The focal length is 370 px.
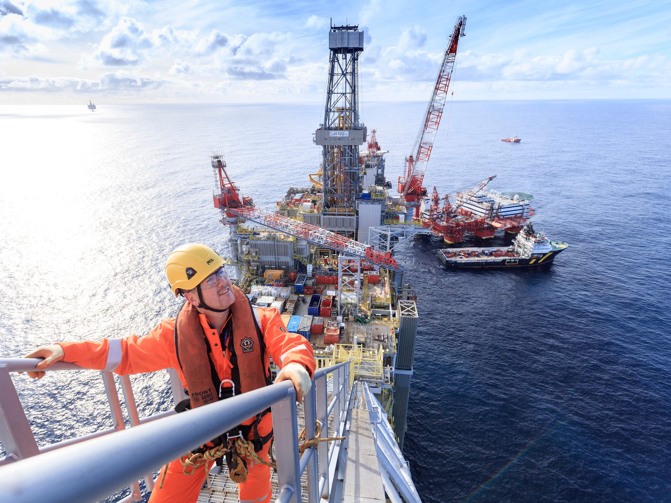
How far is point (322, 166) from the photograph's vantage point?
56246 millimetres

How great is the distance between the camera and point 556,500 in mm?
32854

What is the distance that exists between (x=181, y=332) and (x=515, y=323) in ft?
191

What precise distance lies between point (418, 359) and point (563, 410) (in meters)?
16.3

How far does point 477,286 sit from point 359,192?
28.5 m

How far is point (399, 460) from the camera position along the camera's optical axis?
1625 cm

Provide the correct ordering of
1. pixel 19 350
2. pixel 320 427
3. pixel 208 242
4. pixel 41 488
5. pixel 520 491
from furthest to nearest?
pixel 208 242 → pixel 19 350 → pixel 520 491 → pixel 320 427 → pixel 41 488

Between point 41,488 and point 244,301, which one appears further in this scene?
point 244,301

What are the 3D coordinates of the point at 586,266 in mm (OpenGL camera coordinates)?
(47990, -2769, -72569)

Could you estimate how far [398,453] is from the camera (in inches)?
659

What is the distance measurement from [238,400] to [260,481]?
17.2 ft

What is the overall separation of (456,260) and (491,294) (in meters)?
11.9

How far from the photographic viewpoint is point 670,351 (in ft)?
162

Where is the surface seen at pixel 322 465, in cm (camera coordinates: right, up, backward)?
(-25, -422, -735)

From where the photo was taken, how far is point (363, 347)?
33140 mm

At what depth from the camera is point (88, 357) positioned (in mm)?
5904

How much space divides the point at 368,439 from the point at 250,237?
35.3 m

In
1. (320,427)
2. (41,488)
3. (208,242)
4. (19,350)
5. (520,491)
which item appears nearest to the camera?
(41,488)

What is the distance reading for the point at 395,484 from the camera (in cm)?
1421

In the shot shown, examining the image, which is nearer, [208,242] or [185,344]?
[185,344]

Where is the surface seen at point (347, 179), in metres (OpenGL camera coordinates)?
(1.76, 10.72, -54.97)

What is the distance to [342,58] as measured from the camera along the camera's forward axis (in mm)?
51314

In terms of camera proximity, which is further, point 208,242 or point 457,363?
point 208,242
